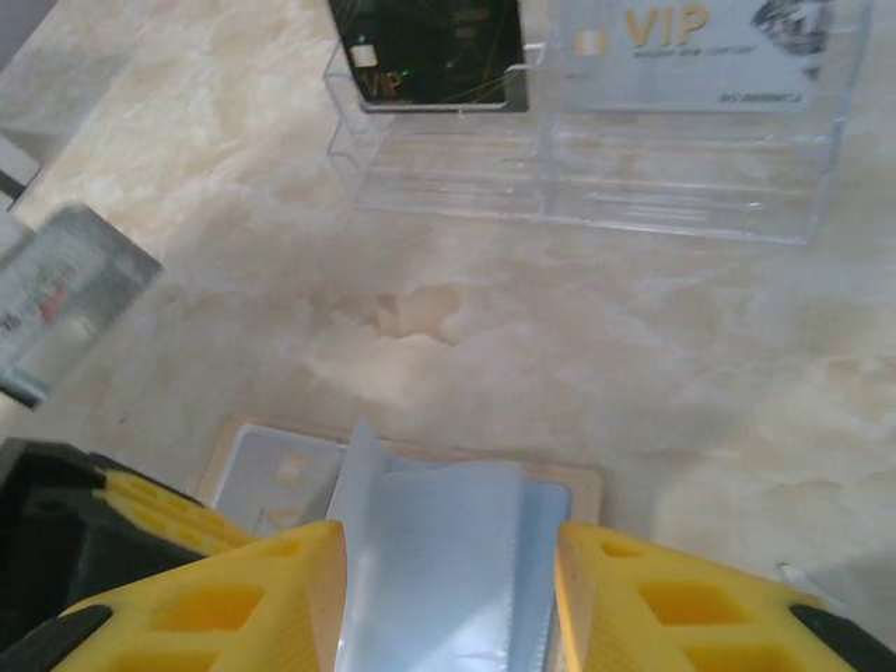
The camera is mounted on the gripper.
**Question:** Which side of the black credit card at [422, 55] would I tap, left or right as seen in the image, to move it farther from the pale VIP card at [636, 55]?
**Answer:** right

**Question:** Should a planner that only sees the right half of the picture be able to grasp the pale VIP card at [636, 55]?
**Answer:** yes

